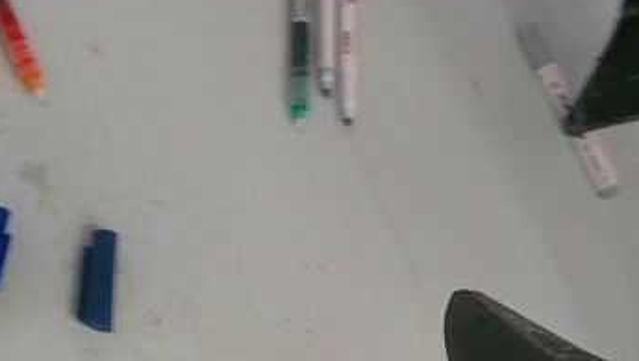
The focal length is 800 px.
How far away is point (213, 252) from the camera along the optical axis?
1.157ft

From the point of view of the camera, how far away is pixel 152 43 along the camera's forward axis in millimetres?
377

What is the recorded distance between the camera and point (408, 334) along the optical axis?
0.397m

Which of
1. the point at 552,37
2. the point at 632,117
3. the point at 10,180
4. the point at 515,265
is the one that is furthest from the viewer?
the point at 552,37

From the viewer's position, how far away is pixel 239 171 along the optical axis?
378 millimetres

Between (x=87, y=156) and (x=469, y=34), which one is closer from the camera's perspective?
(x=87, y=156)

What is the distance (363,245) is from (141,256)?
0.120 metres

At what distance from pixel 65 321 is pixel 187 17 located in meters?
0.168

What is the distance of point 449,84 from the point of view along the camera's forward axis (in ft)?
1.591

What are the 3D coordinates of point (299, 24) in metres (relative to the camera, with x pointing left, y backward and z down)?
(0.012, -0.427, -0.082)

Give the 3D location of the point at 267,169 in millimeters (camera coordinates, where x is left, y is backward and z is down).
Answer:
(26, -387, -5)

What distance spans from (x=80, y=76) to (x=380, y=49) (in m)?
0.184

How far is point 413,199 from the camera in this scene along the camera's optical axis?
17.10 inches

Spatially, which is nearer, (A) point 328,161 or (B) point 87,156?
(B) point 87,156

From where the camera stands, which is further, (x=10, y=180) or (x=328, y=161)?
(x=328, y=161)

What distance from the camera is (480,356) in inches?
5.24

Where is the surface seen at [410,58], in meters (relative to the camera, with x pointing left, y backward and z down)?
(-0.051, -0.474, -0.070)

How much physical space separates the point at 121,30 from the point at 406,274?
0.609 feet

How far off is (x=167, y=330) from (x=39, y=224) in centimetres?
6.9

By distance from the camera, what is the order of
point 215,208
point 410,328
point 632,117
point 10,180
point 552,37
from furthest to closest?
point 552,37 → point 632,117 → point 410,328 → point 215,208 → point 10,180

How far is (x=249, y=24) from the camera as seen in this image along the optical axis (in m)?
0.416

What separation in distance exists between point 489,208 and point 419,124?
0.204 feet

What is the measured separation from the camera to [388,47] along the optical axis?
0.469m
